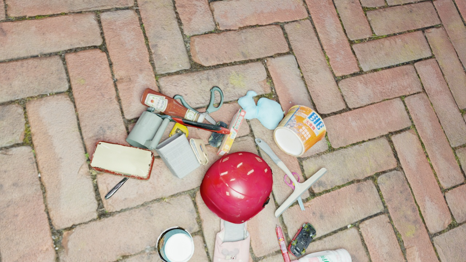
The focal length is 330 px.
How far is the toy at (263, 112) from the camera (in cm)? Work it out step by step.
Edge pixels: (238, 99), (282, 119)
Physical size parallel to the image plane ≈ 16.7 cm
Size in pixels = √((282 − 238)² + (119 − 99)²) = 48 px
Depth = focal length × physical size ÷ size in pixels = 330 × 16.7 ÷ 48 = 114.8 cm
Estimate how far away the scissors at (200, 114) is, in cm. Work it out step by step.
Edge pixels: (173, 97), (223, 97)
Physical size parallel to the image plane ≈ 17.1 cm
Size in pixels = 223 − 173 = 50 px
Depth = focal length × physical size ÷ size in pixels = 330 × 17.1 ÷ 50 = 112.9 cm
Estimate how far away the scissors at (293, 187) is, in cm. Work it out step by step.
Edge pixels: (284, 175), (305, 209)
Physical size parallel to the image plane ≈ 13.6 cm
Size in pixels = √((305 − 284)² + (209 − 175)²) = 40 px
Depth = focal length × physical size ÷ size in pixels = 330 × 13.6 ÷ 40 = 112.2 cm
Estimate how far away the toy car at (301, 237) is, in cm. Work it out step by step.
Edge pixels: (312, 225), (292, 254)
Physical size parallel to the image plane ≈ 11.4 cm
Size in pixels = √((312 − 292)² + (254 − 225)²) = 35 px
Depth = focal length × physical size ÷ size in pixels = 330 × 11.4 ÷ 35 = 107.5 cm
